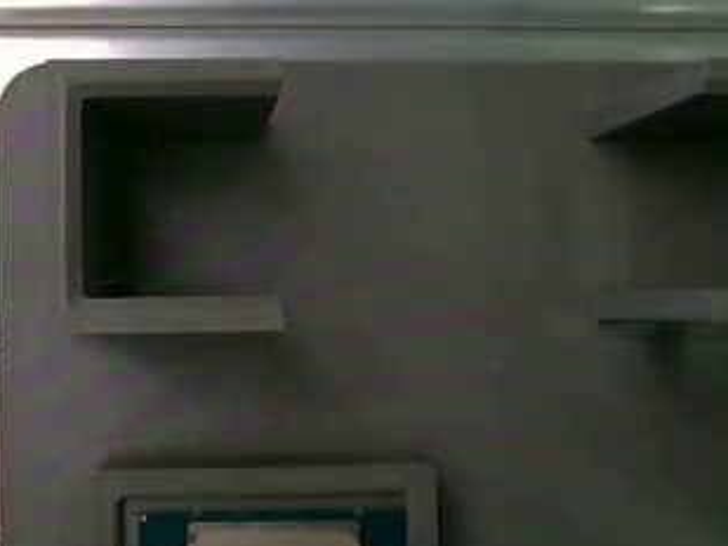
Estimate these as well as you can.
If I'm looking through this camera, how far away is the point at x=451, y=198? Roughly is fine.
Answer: 17 cm
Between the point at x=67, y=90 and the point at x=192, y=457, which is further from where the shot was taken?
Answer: The point at x=192, y=457
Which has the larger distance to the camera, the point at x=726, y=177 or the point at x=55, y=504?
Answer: The point at x=726, y=177
